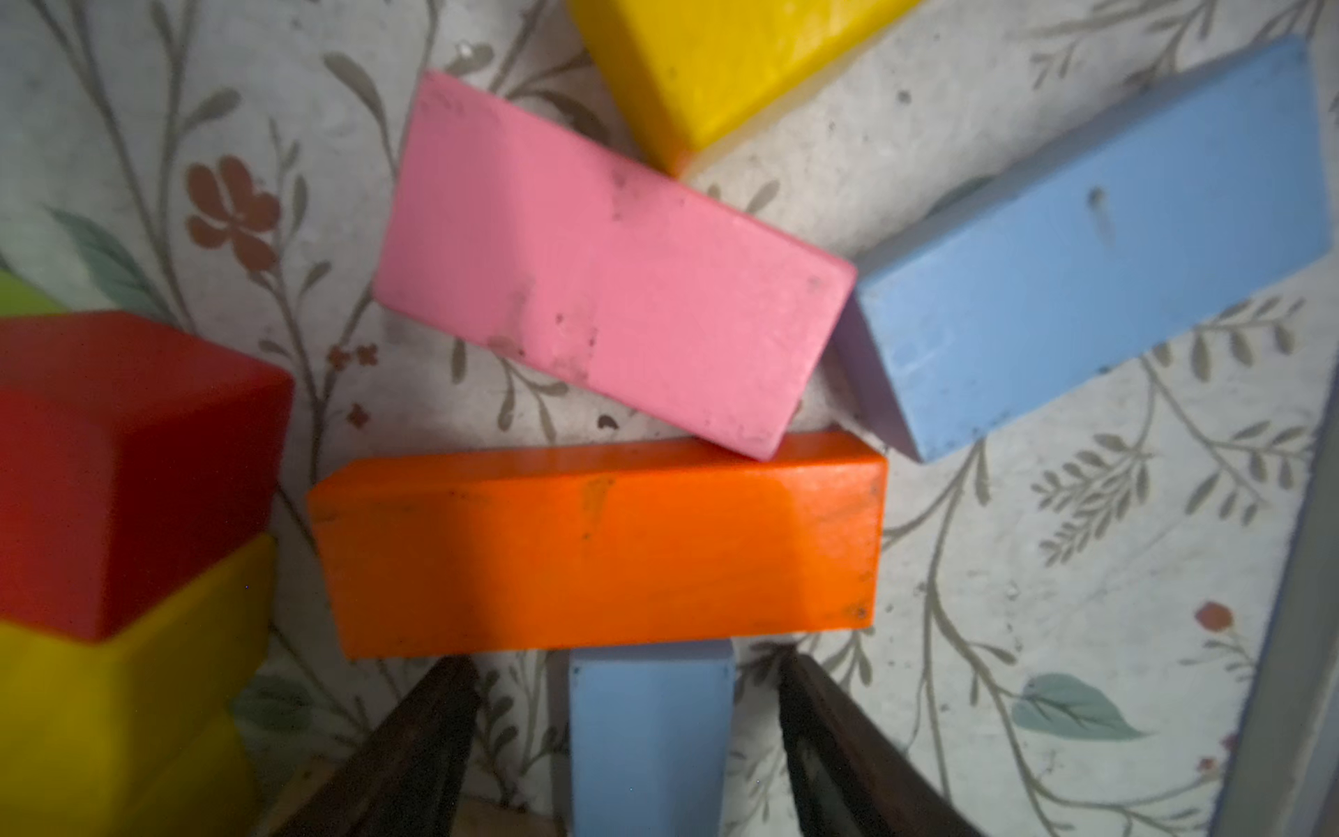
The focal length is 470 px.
Query: In a NumPy image array indexed as img[row, col] with row 0 at the top, is the row index of the yellow cube near (104,707) larger than that of the pink bar near (551,251)?
Result: yes
Query: Which edge should a side-to-side scan start from, left or right, if the orange bar near (644,542) is meant to come ahead of the yellow cube near (104,707)?
Result: right
Query: If the arm must approach the orange bar near (644,542) from the side without crossing over the yellow cube near (104,707) in the image, should it come from the left or right?
Result: right
Query: If this photo were printed on clear film and viewed from the front, would the pink bar near (551,251) be on the right or left of the slim blue block near (1169,207)?
Result: left
Query: If the robot exchanged the positions of the slim blue block near (1169,207) and the pink bar near (551,251), would the pink bar near (551,251) appear on the right or left of the slim blue block near (1169,207)?
Result: right
